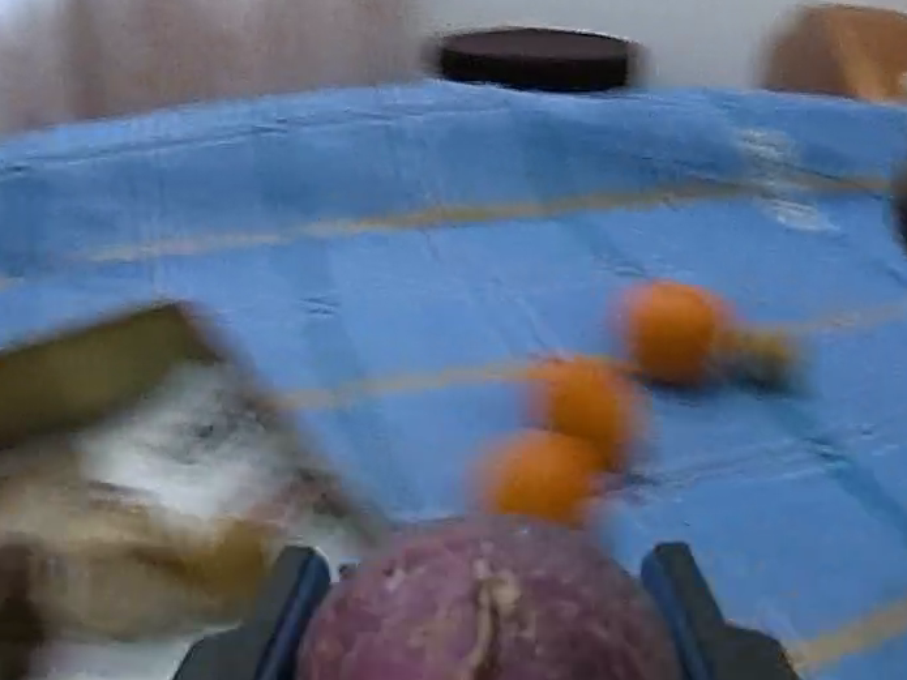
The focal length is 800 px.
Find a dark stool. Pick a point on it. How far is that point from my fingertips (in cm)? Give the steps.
Where the fingertips would meet: pixel (482, 571), depth ≈ 13.1 cm
Dark stool: pixel (560, 61), depth ≈ 201.7 cm
Forward = object depth - fingertip depth = 201.7 - 13.1 = 188.6 cm
Right of the fingertips ≈ 20.4 cm
Down from the fingertips ≈ -83.7 cm
Straight-line distance = √(forward² + right² + down²) = √(188.6² + 20.4² + (-83.7)²) = 207.3 cm
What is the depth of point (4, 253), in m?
0.396
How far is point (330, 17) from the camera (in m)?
2.022
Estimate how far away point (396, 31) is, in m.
2.379
